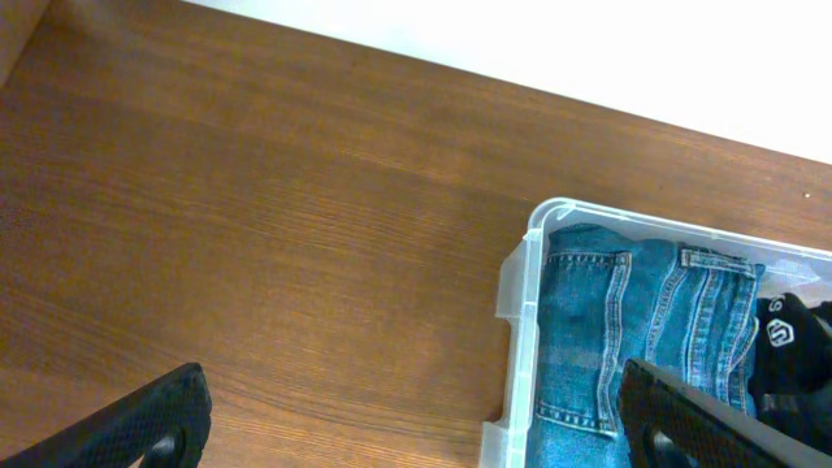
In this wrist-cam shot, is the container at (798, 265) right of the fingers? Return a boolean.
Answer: true
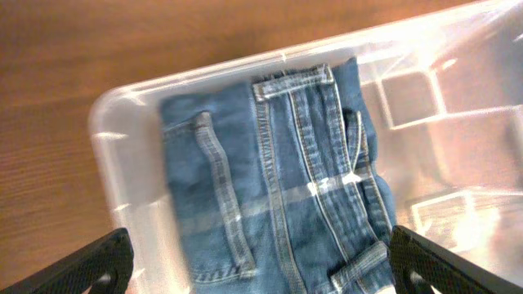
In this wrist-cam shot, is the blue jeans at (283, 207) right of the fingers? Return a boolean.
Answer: true
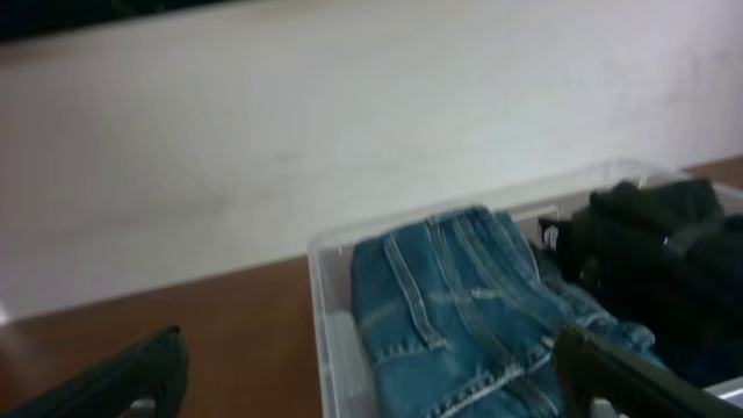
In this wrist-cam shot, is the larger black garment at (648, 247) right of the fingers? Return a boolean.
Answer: true
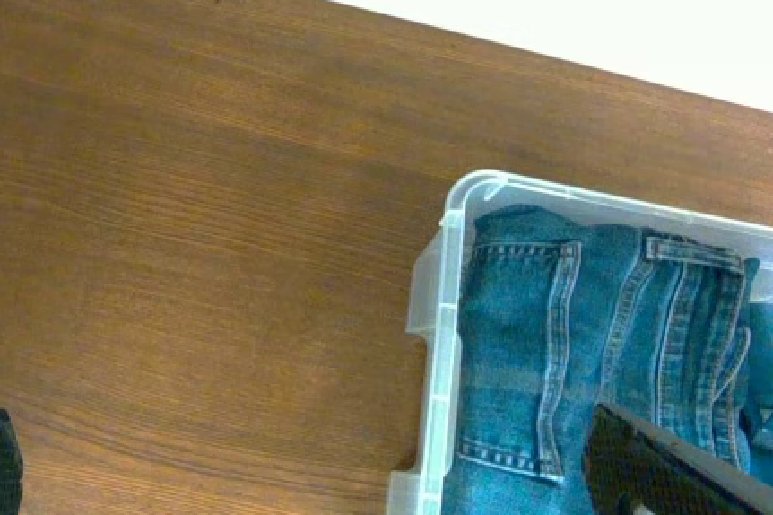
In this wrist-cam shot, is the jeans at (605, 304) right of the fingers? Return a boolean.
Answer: true
